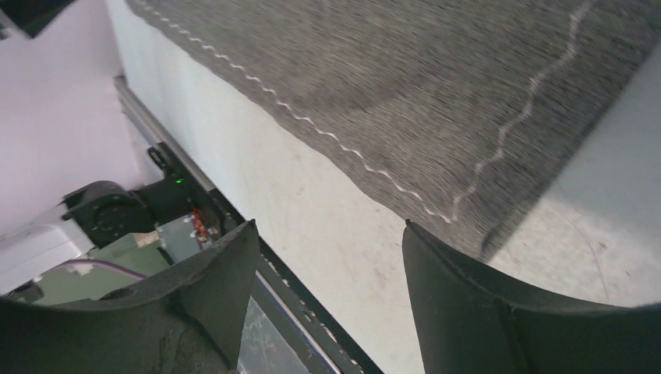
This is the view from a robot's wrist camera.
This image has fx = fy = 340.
**What forward advance puts the fingertips level with the cloth at (448, 93)?**
48 mm

**distance left right from fingers to the cloth at (448, 93)?**
right 54 mm

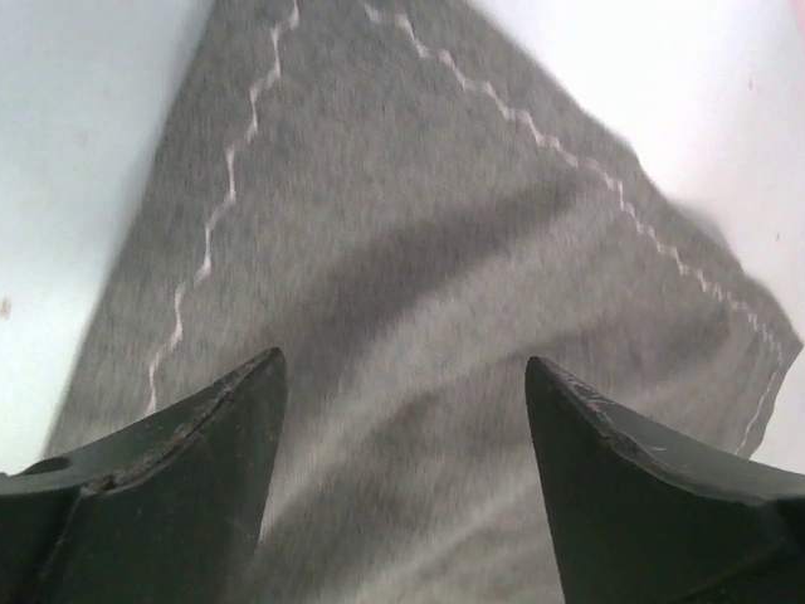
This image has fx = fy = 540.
**What forward advance puts the fingertips level with the cloth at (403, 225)?**
67 mm

